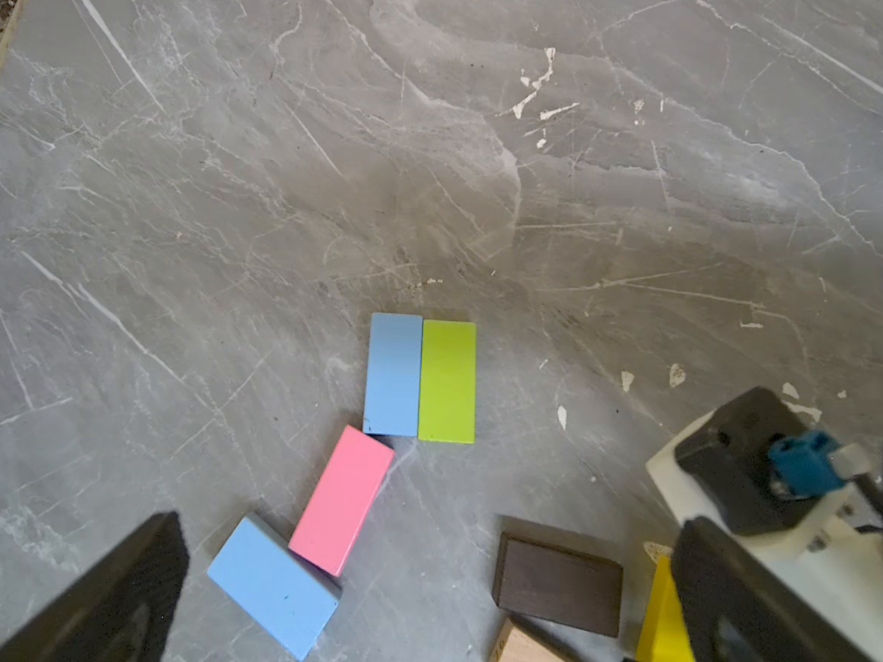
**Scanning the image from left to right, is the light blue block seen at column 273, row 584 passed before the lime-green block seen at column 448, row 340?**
yes

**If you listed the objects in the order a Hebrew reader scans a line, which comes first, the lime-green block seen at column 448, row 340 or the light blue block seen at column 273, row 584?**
the lime-green block

